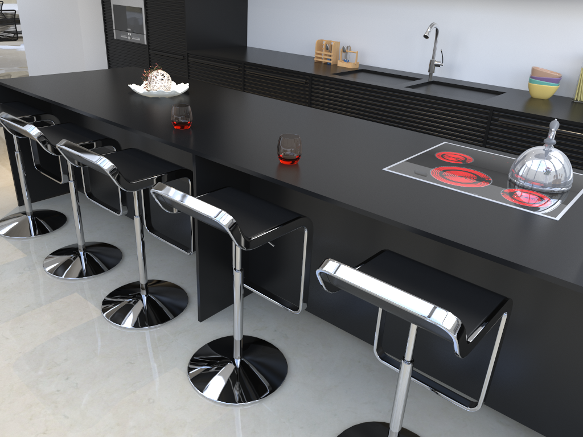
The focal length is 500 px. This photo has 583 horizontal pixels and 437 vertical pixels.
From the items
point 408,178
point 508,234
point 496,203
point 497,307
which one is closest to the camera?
point 497,307

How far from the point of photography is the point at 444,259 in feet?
6.00

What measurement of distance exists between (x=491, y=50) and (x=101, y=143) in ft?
9.62

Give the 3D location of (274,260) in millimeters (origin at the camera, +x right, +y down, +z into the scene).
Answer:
(-84, 201, 2429)

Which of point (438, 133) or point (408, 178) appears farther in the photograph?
point (438, 133)

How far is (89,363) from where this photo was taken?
2.12 m

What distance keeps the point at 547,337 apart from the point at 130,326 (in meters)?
1.73

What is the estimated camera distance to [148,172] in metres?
2.12

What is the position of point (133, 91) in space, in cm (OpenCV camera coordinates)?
(-95, -76, 303)

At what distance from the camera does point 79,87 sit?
9.99 feet

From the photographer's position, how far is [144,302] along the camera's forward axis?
8.02 ft

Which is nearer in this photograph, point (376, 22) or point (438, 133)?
point (438, 133)

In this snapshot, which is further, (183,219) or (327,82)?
(327,82)

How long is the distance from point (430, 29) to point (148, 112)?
224 centimetres

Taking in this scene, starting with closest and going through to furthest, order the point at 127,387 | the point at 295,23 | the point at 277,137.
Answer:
the point at 127,387, the point at 277,137, the point at 295,23

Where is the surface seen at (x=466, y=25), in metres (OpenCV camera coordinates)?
(1.35, -1.49, 3.89)

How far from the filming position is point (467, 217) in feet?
5.19

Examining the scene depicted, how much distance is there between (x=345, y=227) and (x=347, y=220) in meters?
0.03

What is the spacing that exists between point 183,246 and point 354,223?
0.91m

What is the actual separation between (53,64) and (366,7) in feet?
12.7

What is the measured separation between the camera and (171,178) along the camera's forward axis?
2.14 meters

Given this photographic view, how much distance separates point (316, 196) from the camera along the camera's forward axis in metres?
1.70

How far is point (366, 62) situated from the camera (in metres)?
4.54
